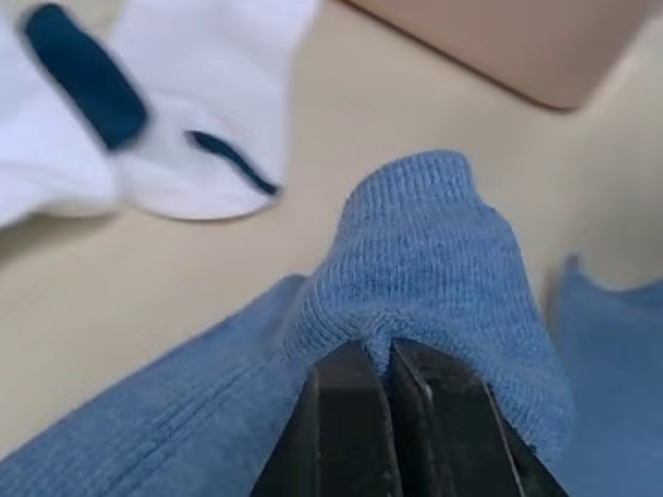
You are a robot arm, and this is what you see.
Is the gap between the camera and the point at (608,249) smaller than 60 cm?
Yep.
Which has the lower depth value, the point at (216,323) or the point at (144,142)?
The point at (216,323).
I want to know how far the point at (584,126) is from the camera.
About 37.8 cm.
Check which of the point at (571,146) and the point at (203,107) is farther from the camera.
The point at (571,146).
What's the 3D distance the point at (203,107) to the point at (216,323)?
About 10.5 cm.
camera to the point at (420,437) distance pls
About 7.0 cm.
